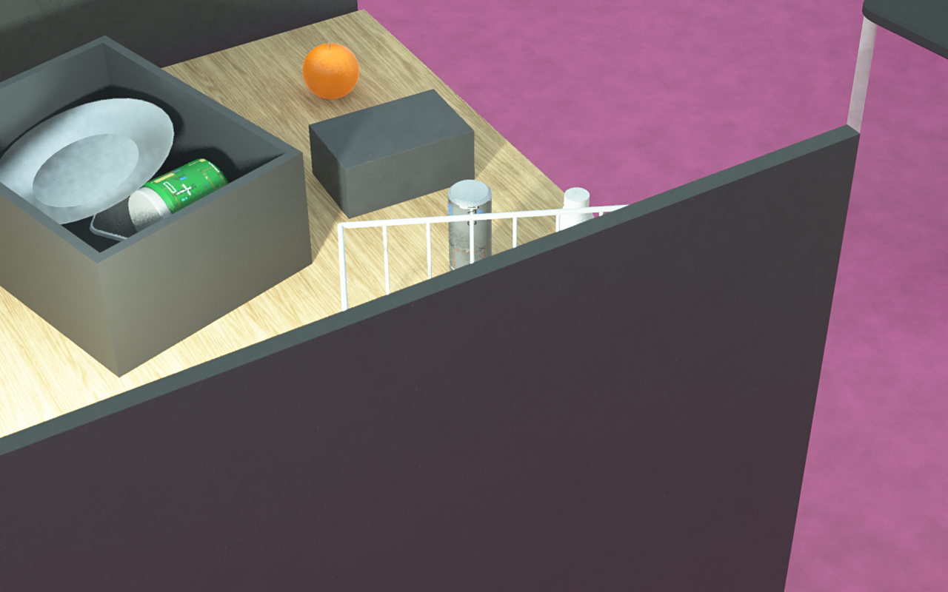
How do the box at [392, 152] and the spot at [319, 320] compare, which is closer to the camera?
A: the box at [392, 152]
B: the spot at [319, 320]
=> B
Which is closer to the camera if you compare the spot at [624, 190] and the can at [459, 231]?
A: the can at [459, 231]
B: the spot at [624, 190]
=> A
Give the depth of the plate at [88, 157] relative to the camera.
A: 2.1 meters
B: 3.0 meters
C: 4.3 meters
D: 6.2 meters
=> A
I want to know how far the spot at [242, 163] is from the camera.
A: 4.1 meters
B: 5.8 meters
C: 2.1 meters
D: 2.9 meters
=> C
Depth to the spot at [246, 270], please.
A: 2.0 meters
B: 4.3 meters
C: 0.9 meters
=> A
